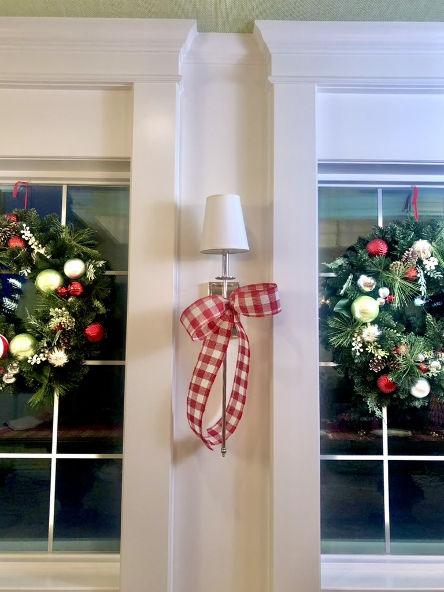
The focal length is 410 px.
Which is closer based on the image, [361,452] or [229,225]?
[229,225]

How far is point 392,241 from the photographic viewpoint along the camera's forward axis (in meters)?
1.41

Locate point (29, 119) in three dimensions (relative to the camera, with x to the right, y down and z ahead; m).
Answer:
(-0.66, -0.61, 1.42)

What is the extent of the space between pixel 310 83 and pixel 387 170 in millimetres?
410

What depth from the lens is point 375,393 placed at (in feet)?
4.56

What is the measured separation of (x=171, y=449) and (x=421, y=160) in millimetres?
1292

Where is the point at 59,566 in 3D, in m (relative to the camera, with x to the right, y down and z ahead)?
(-0.56, 0.93, 1.41)

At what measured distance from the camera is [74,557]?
1423 millimetres

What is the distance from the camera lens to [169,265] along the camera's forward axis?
135 cm

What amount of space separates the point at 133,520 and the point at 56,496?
0.36m

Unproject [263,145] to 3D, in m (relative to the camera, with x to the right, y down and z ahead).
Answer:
(0.15, -0.53, 1.44)

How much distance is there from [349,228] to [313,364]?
0.53 meters

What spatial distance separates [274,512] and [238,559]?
8.5 inches

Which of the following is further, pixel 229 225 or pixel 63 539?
pixel 63 539

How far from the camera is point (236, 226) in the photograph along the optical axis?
1.23m

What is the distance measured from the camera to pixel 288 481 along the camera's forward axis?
130 centimetres

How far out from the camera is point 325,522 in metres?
1.44

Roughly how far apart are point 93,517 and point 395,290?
4.31 feet

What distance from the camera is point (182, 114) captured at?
1.45 meters

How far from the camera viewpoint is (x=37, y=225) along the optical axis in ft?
4.68
